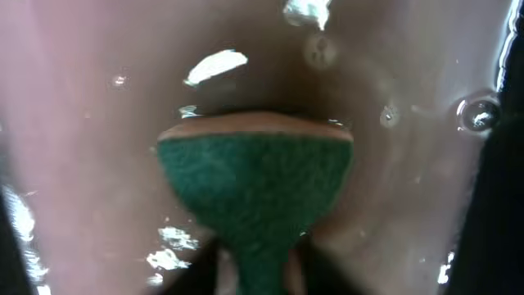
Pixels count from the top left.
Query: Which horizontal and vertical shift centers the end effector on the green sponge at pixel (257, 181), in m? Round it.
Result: Left by 0.00 m; up by 0.03 m
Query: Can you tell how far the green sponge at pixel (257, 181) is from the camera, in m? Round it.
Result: 0.08 m
